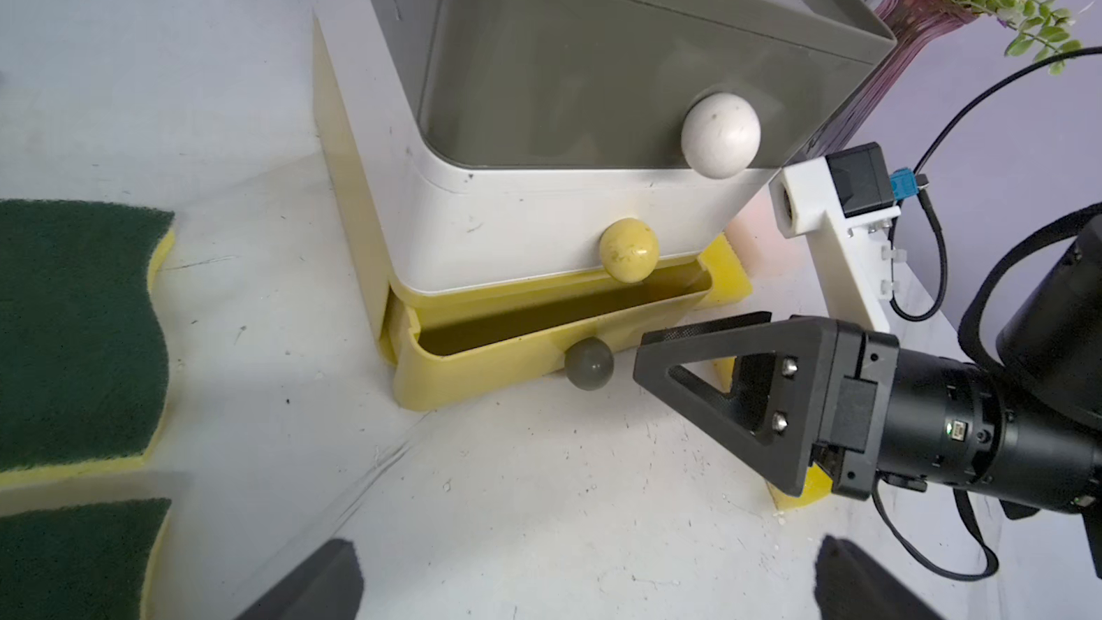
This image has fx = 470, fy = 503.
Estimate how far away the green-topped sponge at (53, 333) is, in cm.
19.3
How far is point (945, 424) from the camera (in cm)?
20.3
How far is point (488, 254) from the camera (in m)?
0.198
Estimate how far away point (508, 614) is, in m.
0.225
